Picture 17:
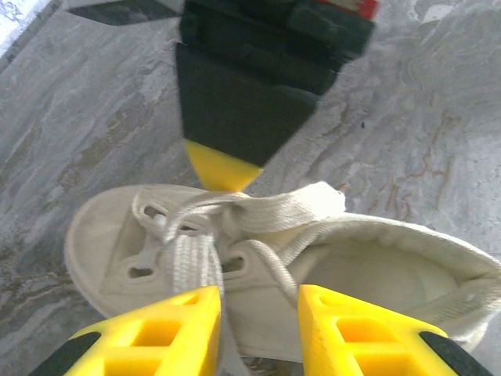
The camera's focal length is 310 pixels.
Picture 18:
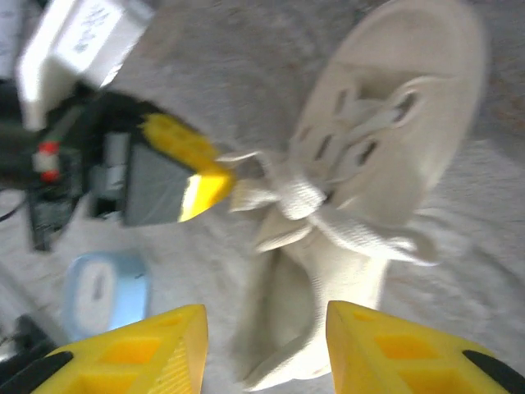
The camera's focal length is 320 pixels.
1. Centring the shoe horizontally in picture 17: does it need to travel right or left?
Right.
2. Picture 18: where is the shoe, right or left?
Right.
